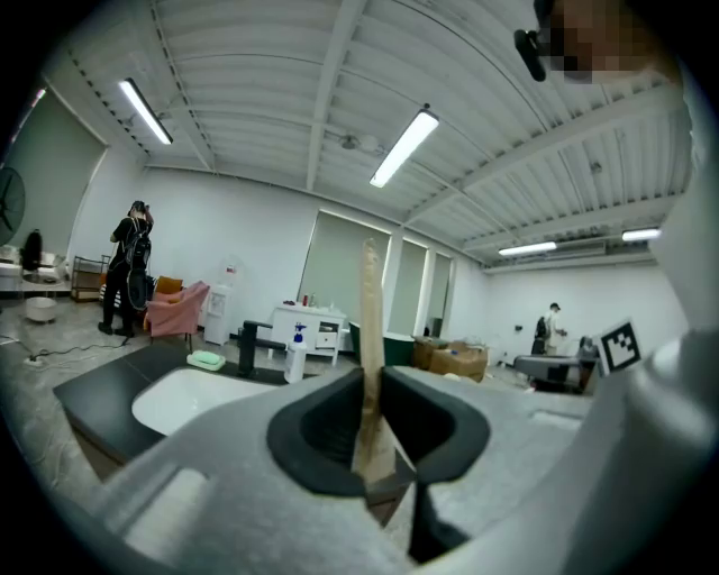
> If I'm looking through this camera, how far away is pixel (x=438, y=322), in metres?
3.827 metres from the camera.
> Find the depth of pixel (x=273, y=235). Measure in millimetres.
Estimated at 2494 millimetres.
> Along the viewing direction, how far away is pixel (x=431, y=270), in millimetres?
3599 millimetres, roughly.
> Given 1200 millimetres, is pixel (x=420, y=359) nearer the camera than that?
No
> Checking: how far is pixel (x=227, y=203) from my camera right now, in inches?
Estimated at 85.9 inches.
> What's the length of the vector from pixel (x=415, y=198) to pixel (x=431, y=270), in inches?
Straight line: 64.7 inches.
